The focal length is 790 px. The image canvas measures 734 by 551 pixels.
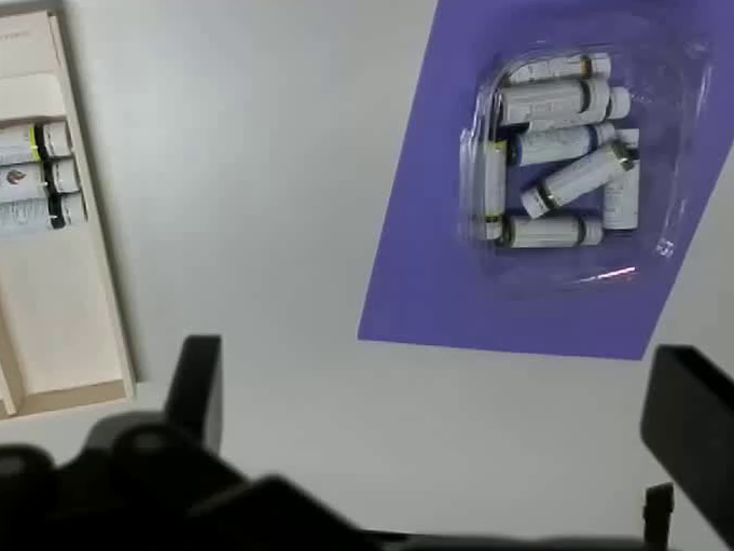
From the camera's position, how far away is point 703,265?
2.196 ft

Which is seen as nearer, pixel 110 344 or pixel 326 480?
pixel 110 344

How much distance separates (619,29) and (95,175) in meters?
0.373

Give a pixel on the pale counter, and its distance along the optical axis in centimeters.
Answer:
[265,157], 55.2 centimeters

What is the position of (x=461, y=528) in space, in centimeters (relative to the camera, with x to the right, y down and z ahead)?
(8.8, 23.9, 75.6)

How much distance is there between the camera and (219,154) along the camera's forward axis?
0.544m

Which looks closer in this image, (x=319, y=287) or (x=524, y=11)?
(x=524, y=11)

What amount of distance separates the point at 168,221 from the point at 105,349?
115 mm

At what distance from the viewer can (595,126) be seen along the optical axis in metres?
0.573

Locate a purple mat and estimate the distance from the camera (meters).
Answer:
[416, 255], 0.609 meters

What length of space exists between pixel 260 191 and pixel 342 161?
0.205ft

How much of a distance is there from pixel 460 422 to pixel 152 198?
32.9cm

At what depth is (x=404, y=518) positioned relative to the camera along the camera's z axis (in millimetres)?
734

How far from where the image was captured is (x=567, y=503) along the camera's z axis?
0.769 meters

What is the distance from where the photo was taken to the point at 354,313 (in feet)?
2.043

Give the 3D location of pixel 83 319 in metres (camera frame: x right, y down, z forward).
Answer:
(-0.211, 0.033, 0.571)

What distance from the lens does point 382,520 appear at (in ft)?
2.393

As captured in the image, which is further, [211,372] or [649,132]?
[649,132]

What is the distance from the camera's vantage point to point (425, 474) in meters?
0.716

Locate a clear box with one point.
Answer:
(659, 146)
